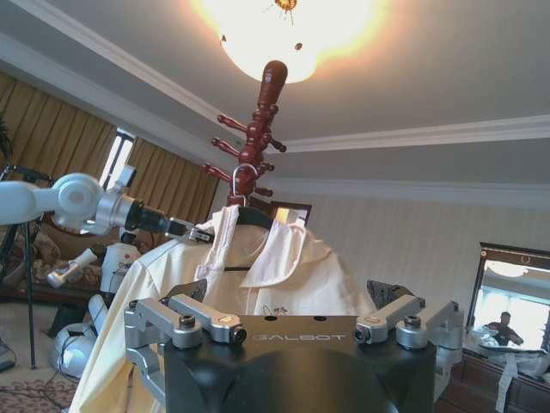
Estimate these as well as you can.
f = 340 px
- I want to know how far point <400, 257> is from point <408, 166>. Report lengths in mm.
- About 1053 millimeters.
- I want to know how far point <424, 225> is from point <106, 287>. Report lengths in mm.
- About 3243 millimeters.
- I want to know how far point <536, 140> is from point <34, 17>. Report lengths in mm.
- About 4055 millimeters.
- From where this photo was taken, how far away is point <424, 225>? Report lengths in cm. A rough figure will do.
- About 376 centimeters.
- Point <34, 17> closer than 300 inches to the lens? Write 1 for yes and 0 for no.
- 1
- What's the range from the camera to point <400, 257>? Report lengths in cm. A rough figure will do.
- About 384 centimeters.
